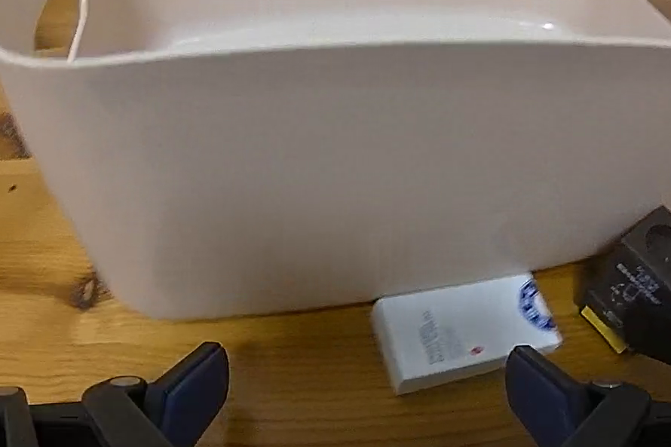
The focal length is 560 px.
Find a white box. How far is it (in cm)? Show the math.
Location: (436, 337)
Endpoints: (455, 286), (478, 373)
Apparent size = √((478 - 455)² + (373 - 286)²) = 90 px
Real size ≈ 3.1 cm
Distance = focal length × real size / apparent size = 560 × 3.1 / 90 = 19.3 cm
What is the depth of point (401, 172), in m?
0.132
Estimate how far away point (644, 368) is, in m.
0.192
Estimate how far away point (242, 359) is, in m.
0.181
